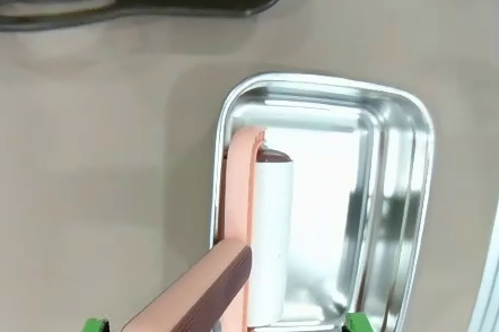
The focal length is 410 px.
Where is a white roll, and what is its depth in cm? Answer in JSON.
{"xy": [272, 175], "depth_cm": 21.6}
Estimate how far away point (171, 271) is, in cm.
27.5
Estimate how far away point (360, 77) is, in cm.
25.7
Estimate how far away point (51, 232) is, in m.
0.260
